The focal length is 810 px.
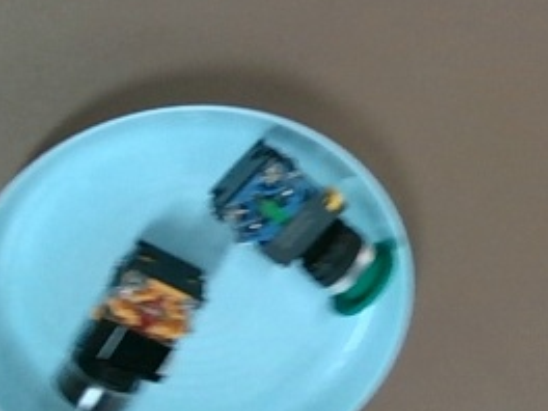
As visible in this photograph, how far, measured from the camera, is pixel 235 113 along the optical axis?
1.041 feet

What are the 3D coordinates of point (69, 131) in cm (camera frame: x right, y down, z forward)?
(-7.9, -3.0, 33.5)

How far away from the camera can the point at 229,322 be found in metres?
0.379

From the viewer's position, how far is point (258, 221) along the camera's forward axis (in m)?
0.326

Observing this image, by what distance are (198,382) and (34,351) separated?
7.3 centimetres

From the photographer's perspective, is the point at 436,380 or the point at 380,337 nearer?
the point at 380,337

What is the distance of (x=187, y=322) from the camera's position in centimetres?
34.5

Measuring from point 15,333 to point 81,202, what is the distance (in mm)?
67

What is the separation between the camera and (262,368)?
392 mm

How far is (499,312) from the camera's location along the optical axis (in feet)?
1.305

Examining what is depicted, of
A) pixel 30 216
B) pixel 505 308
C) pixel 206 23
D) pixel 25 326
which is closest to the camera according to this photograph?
pixel 206 23

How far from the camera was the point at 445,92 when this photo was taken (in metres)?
0.346

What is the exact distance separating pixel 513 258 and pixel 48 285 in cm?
21.2

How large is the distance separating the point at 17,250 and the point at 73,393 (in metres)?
0.063

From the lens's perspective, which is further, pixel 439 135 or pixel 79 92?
pixel 439 135

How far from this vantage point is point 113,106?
0.333 meters

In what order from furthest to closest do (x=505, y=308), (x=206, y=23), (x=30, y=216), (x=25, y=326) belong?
(x=505, y=308) → (x=25, y=326) → (x=30, y=216) → (x=206, y=23)

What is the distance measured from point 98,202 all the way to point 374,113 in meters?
0.120

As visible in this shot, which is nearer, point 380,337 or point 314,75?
point 314,75

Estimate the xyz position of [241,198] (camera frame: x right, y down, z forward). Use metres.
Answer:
(-0.012, -0.003, 0.322)

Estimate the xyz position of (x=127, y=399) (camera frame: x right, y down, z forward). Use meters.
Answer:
(-0.059, 0.081, 0.355)

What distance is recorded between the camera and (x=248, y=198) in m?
0.323

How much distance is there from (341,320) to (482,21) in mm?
153
